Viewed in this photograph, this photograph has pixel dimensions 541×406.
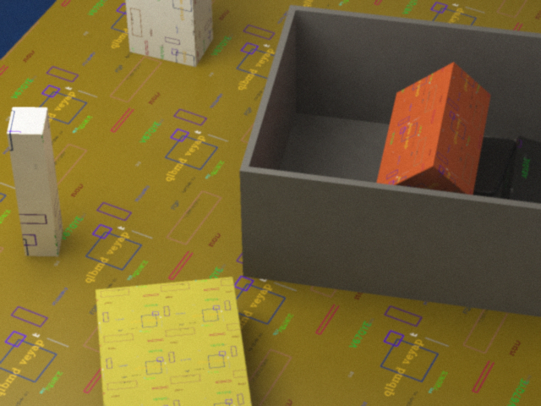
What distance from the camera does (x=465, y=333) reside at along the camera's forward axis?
2090 millimetres

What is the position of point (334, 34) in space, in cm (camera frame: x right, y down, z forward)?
(7.8, -20.7, 225.7)

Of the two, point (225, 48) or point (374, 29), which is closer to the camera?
point (374, 29)

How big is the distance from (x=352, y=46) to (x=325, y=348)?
404mm

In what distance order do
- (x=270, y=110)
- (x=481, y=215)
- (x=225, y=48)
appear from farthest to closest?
(x=225, y=48)
(x=270, y=110)
(x=481, y=215)

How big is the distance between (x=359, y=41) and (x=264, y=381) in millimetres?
465

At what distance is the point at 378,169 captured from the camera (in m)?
2.282

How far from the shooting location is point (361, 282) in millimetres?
2126

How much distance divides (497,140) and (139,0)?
50.3cm

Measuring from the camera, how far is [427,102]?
213.1 cm

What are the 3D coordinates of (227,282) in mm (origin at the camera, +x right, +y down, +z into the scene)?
(-48, 90, 2070)

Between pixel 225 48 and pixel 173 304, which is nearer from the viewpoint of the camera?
pixel 173 304

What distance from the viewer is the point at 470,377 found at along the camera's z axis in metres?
2.044

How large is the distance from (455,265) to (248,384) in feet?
0.882

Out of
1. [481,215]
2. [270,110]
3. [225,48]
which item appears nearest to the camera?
[481,215]

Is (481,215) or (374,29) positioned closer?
(481,215)

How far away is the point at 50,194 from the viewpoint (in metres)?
2.113

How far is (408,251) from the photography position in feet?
6.809

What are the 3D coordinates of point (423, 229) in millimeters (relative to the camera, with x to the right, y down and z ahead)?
(170, 30, 2047)

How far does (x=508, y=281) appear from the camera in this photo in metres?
2.077

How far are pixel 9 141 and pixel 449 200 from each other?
493mm

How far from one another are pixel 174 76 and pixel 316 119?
206 mm

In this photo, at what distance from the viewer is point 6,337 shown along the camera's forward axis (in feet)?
6.871
